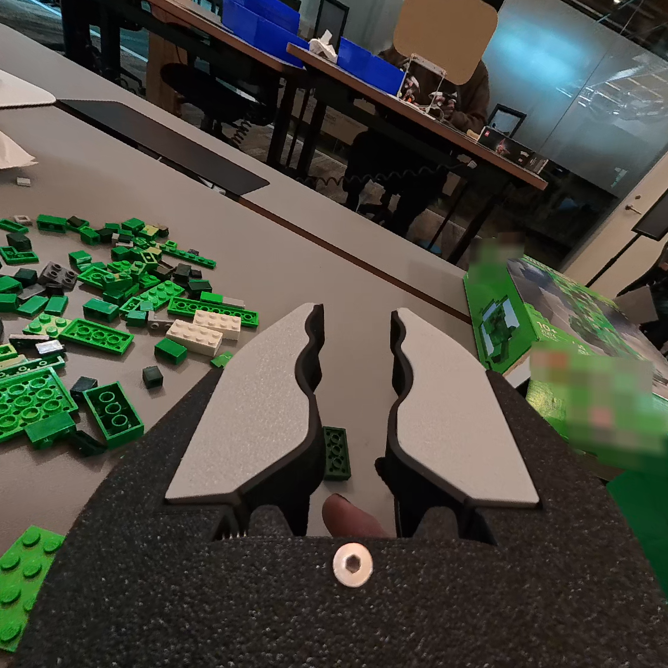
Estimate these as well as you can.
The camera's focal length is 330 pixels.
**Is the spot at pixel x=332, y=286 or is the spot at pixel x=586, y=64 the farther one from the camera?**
the spot at pixel x=586, y=64

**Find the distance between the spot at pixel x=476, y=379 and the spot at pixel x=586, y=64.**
4060 mm

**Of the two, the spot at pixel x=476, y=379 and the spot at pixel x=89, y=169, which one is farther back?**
the spot at pixel x=89, y=169

